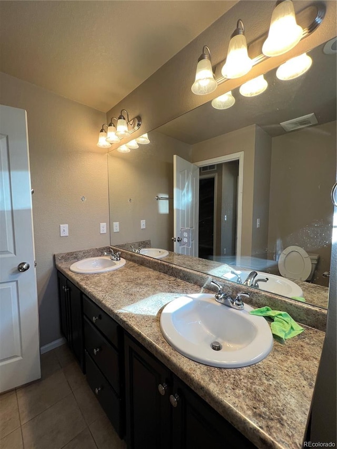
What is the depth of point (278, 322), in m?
0.801
